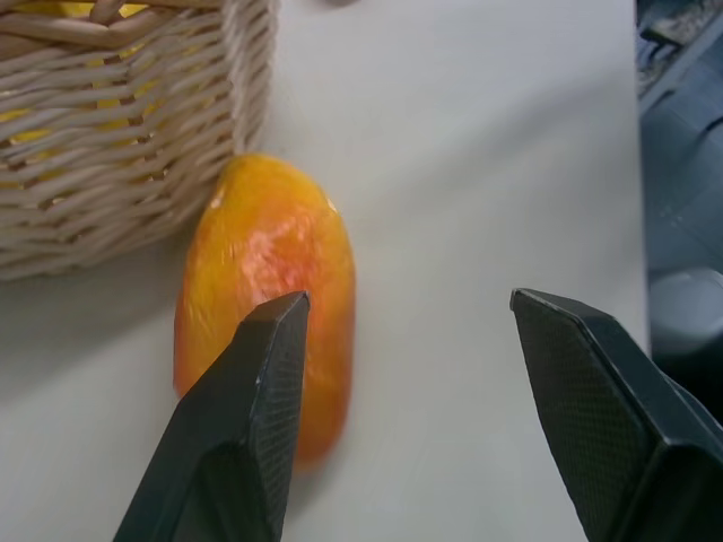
What's the distance from my viewpoint to the surface at (75, 223)? Report lengths in cm. Just the number.
14.8
What's the spatial distance between the surface at (297, 410) and the surface at (272, 469)? Report lengths in cm. Just the number.
1.8
Guess how far the surface at (580, 346) is from the lens. Report lengths in cm. Just the number.
7.2
The surface at (75, 223) to the surface at (580, 346), how far? Report lengths in cm. Just the number.
15.5
